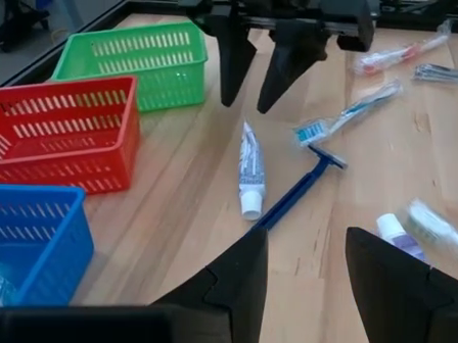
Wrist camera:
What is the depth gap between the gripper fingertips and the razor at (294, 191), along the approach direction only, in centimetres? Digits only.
17.1
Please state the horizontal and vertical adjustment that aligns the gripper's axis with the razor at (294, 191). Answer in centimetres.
0.3 right, 4.6 down
